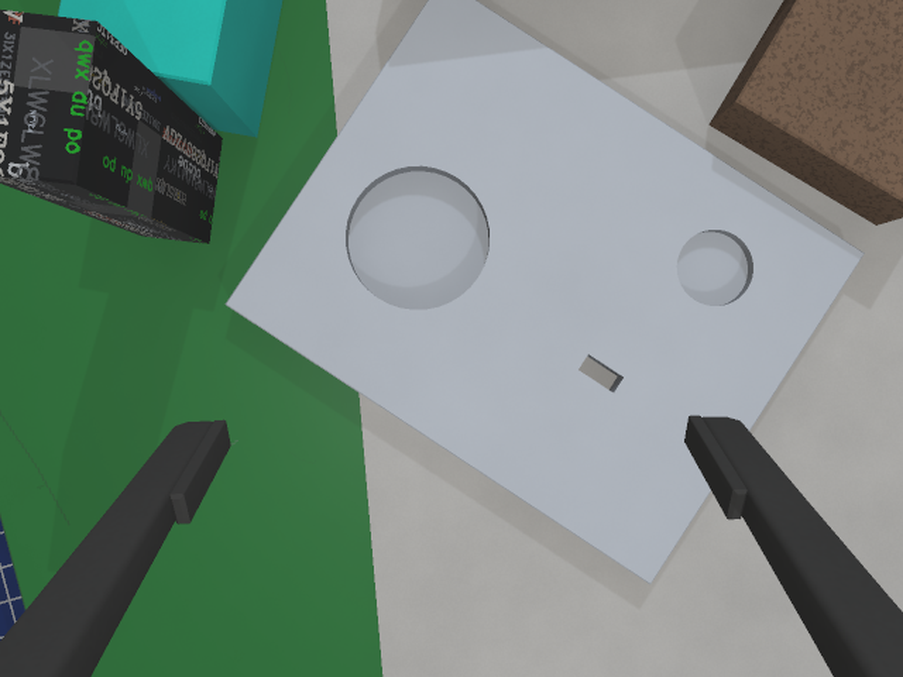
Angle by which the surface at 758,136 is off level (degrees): 90 deg
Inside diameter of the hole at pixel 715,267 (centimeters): 2.8 centimeters
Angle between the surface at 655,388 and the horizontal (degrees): 0 deg
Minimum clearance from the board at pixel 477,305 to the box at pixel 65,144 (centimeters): 2.1 centimeters
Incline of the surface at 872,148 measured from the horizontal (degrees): 0 deg
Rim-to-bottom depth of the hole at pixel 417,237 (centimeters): 0.7 centimeters
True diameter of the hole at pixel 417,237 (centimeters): 5.3 centimeters
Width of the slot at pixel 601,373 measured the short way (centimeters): 0.7 centimeters
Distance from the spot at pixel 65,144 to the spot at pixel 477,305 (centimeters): 13.6 centimeters
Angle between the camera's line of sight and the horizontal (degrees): 89 deg
